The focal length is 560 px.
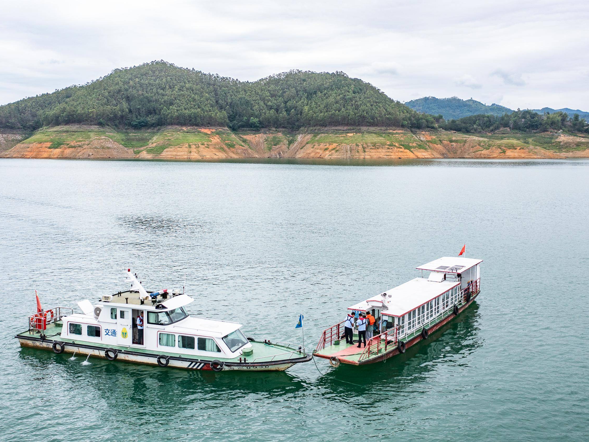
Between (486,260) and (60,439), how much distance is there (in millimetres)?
49265

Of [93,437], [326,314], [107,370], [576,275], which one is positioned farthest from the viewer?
[576,275]

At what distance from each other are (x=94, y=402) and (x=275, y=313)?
1681cm

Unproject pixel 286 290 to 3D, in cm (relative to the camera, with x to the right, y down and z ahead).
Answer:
(-73, 641, 5181)

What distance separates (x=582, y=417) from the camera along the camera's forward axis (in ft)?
97.6

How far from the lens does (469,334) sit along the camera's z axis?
4274cm

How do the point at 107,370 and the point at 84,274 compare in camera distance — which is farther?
the point at 84,274

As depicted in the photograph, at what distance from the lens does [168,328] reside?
36564 millimetres

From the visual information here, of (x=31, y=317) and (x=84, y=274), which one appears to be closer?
(x=31, y=317)

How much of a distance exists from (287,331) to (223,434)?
46.1 feet

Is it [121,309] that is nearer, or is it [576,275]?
[121,309]

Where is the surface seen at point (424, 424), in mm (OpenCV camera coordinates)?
(6794, 10627, 29368)

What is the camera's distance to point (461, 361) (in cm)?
3762

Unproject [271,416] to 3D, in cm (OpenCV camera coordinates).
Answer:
(-125, 1046, 3020)

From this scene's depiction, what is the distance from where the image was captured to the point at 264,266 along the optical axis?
60781mm

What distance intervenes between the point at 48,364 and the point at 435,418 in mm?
24858

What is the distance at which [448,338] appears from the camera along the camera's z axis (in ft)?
139

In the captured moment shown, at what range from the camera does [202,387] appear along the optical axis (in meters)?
33.7

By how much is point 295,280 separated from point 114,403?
25.7 m

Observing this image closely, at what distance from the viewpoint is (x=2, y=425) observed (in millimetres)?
29238

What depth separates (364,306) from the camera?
4015cm

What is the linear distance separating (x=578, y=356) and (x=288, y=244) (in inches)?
1581

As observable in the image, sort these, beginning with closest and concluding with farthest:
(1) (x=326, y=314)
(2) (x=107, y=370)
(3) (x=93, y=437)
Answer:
(3) (x=93, y=437) → (2) (x=107, y=370) → (1) (x=326, y=314)
